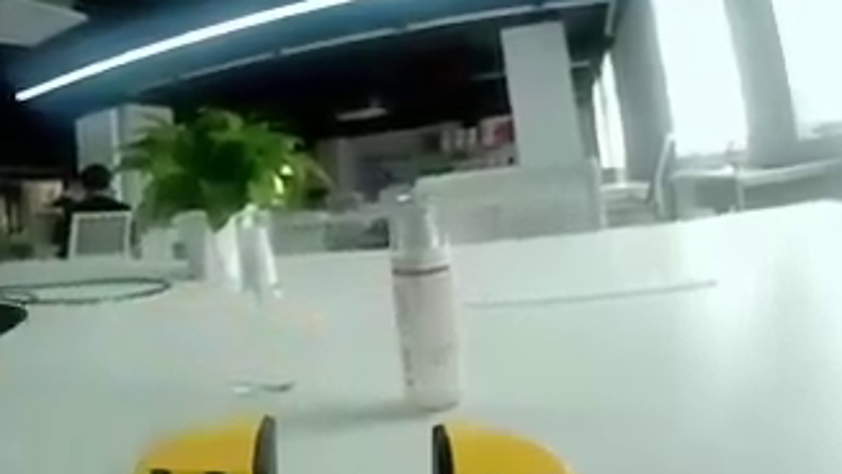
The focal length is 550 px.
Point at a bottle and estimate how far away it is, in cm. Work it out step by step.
Location: (421, 261)
Edge pixels: (394, 306), (456, 299)
Size in pixels = √((456 - 394)² + (306 - 299)²) = 62 px
Physical size ≈ 3.4 cm
Distance = focal length × physical size / size in pixels = 550 × 3.4 / 62 = 30.2 cm
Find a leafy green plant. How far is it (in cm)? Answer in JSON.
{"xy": [215, 161], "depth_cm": 91.3}
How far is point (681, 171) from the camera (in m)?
2.294
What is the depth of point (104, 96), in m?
4.846
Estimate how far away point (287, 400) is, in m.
0.326
